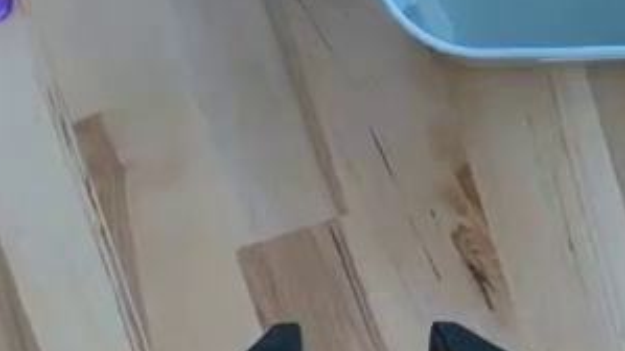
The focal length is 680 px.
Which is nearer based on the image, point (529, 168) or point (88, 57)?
point (529, 168)

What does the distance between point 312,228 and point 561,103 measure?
0.093m

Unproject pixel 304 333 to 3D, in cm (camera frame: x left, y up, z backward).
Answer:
(0.3, -5.7, -24.3)

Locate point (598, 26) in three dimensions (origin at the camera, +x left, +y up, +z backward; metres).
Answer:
(-0.092, 0.048, -0.223)

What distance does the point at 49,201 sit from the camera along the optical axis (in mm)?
256

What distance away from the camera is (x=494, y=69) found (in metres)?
0.230

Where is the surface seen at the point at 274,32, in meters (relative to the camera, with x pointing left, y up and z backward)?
(0.013, 0.049, -0.241)

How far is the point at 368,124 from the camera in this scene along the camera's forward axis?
0.778 feet

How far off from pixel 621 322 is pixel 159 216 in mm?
166

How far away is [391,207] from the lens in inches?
9.33

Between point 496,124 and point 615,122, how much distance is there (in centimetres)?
3.8

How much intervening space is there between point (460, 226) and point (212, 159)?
0.091 metres

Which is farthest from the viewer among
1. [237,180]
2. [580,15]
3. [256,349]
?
[237,180]

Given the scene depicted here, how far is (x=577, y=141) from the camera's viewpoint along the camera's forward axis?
227 millimetres

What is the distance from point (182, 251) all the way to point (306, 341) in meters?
0.056

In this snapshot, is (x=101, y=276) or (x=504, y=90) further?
(x=101, y=276)

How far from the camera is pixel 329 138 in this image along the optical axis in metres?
0.240

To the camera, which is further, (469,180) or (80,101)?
(80,101)

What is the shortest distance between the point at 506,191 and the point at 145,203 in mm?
129

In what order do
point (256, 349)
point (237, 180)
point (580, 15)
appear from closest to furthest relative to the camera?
1. point (256, 349)
2. point (580, 15)
3. point (237, 180)

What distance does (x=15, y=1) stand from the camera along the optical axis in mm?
255

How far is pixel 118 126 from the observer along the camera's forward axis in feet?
0.824

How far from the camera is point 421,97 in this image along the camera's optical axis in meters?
0.234
